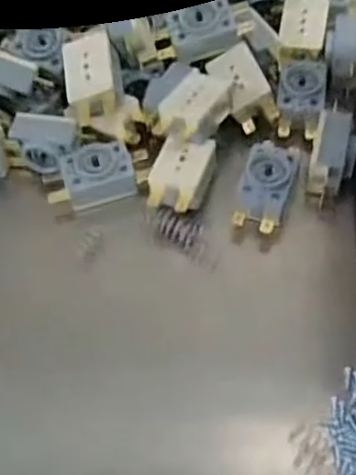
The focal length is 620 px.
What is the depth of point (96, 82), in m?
0.322
